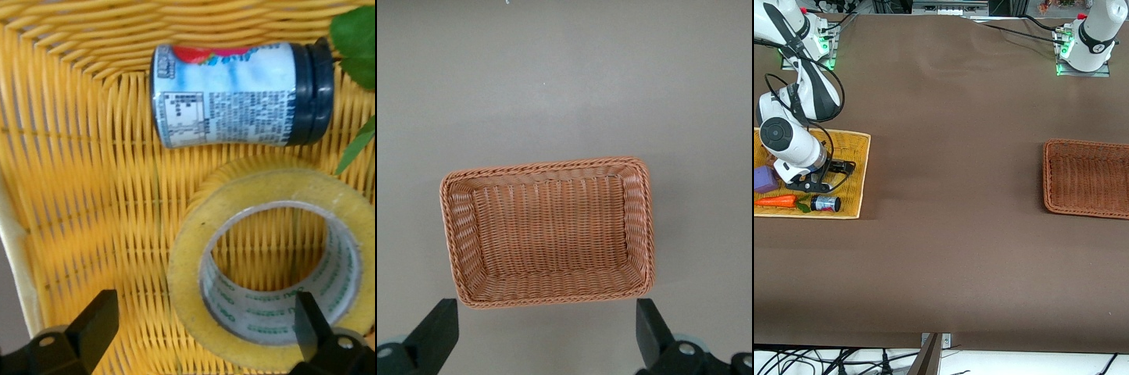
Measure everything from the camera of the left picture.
My fingers vs the yellow basket seen at x=71, y=155: how far apart, left to right? Give it in centimetres. Just the number. Positive means right. -8
Please give the horizontal and the vertical move that line up the jaws with the tape seen at x=279, y=184. Give it in centimetres. Just the number. Positive means right and down. (3, -6)
Along the hand's up/down axis, how far is the yellow basket seen at x=71, y=155 from the gripper's pointing line? Give it in centimetres. Just the number. Use signs: + is down. -8
